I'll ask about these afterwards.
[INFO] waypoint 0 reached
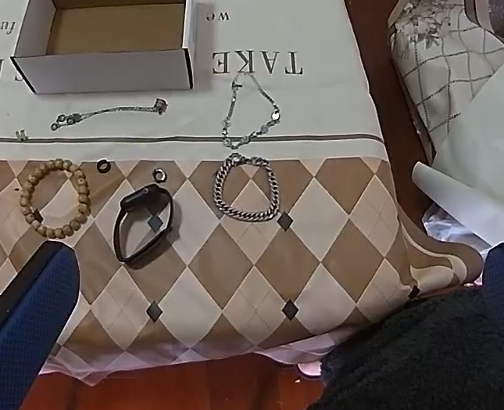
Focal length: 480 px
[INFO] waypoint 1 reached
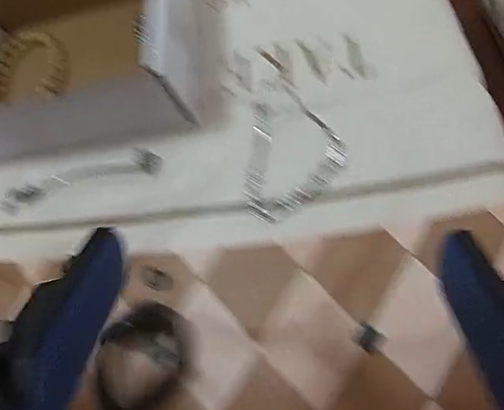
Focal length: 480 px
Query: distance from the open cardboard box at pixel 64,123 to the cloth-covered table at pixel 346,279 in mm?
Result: 190 mm.
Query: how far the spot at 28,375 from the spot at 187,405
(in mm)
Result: 203 mm.
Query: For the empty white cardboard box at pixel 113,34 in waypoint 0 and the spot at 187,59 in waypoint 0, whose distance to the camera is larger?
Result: The empty white cardboard box at pixel 113,34 in waypoint 0.
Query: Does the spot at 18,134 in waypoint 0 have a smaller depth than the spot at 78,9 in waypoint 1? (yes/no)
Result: No.
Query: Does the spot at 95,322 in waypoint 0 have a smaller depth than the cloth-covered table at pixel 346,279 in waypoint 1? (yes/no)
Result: No.
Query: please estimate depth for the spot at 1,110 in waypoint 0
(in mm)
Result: 469 mm.
